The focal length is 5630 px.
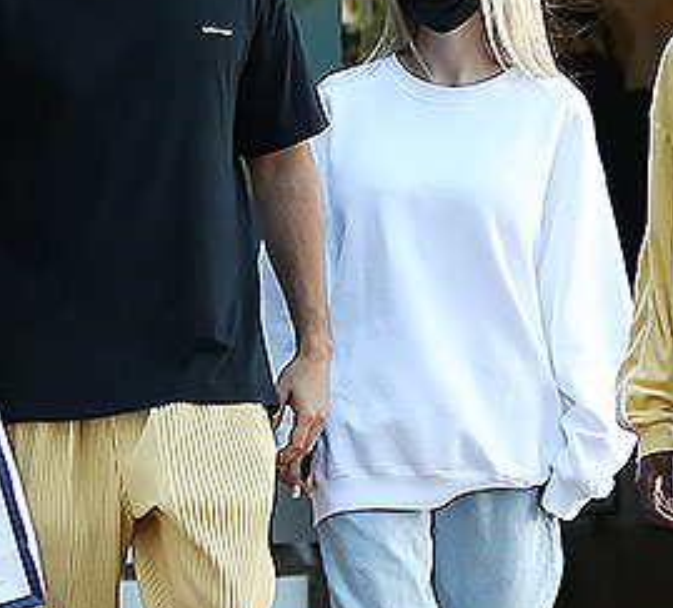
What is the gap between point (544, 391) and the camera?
9952 millimetres

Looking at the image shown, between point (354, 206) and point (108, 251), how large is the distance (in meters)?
0.86

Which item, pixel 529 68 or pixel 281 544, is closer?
pixel 529 68

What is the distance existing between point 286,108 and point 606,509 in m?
10.0

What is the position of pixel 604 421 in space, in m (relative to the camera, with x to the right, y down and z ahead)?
(0.47, 0.21, 9.82)

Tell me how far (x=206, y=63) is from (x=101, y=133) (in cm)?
22

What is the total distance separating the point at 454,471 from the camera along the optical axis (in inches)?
387

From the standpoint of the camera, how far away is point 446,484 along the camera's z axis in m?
9.82

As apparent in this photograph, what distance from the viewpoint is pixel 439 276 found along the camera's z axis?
32.3 feet

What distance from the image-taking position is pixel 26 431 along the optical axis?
30.3 feet

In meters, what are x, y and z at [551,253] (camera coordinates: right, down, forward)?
(0.38, -0.09, 9.94)

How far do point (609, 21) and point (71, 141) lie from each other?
9081 mm

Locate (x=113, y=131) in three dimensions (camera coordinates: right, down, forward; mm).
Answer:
(-360, -279, 9090)

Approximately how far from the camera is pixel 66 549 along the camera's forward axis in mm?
9237

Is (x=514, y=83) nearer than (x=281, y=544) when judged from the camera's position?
Yes

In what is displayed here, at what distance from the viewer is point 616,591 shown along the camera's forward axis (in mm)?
18349

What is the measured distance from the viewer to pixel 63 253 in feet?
30.0

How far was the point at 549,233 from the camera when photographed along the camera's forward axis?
995cm

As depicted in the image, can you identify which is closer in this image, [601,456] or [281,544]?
[601,456]

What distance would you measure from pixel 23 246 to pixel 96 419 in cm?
31

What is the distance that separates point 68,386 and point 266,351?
0.62 metres
